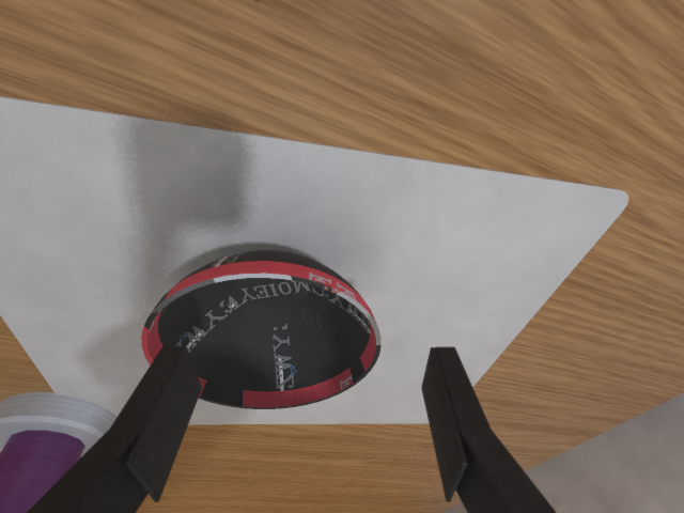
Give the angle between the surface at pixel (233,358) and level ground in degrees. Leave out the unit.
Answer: 56
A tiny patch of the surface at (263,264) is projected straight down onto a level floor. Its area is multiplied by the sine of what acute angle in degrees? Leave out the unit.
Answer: 13
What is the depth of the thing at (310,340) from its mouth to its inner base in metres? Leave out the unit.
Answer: 0.049
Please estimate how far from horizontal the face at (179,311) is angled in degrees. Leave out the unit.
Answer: 58
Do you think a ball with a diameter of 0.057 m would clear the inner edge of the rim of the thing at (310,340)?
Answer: Yep
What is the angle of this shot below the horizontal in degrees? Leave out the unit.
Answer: 49
